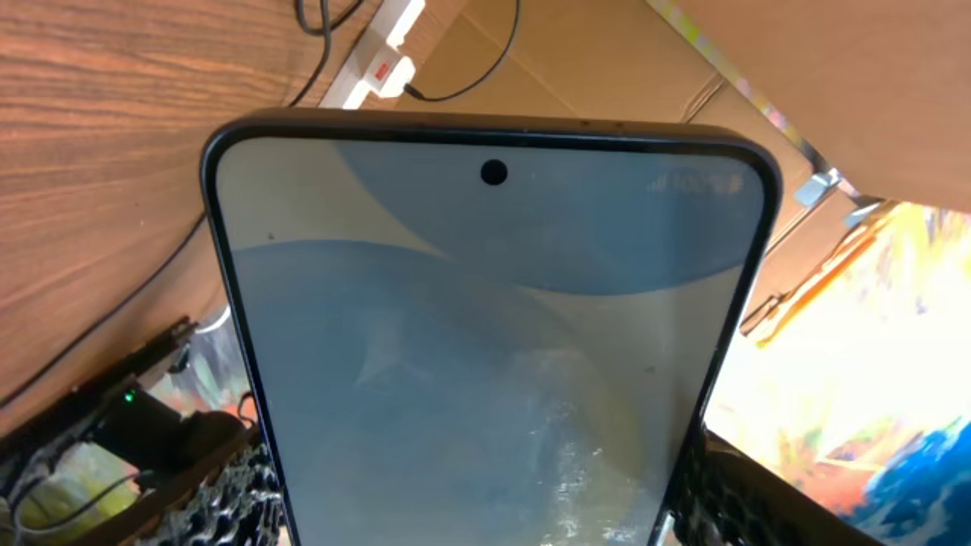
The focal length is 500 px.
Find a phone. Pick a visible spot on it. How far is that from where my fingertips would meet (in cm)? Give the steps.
Where the fingertips would meet: at (481, 448), depth ≈ 9.5 cm
Phone: at (490, 266), depth ≈ 7.1 cm
Ahead = object depth - fingertip depth = 7.1 - 9.5 = -2.4 cm
Right of the fingertips ≈ 0.2 cm
Down from the fingertips ≈ -3.5 cm
Straight-line distance = √(ahead² + right² + down²) = √((-2.4)² + 0.2² + (-3.5)²) = 4.2 cm
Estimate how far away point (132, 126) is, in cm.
28.2
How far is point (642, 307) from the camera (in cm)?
7.4
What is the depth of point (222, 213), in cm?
6.7
